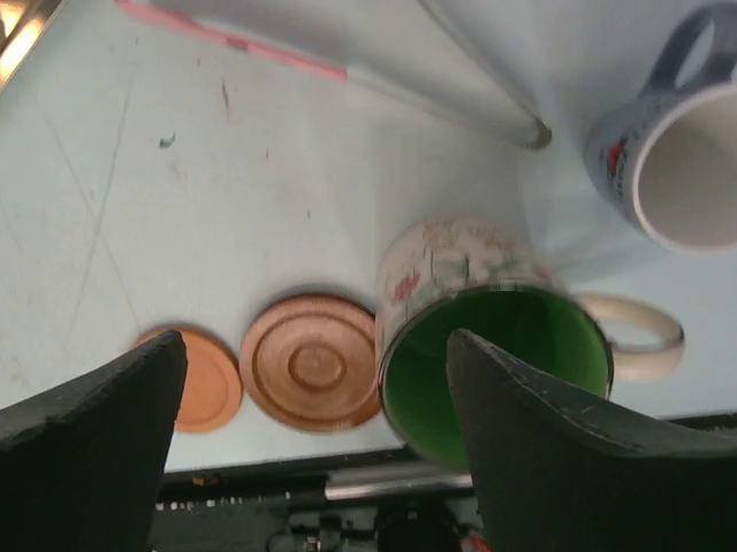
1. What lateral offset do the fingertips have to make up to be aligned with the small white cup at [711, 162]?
right: 17.5 centimeters
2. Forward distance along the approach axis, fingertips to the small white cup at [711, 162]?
9.5 centimeters
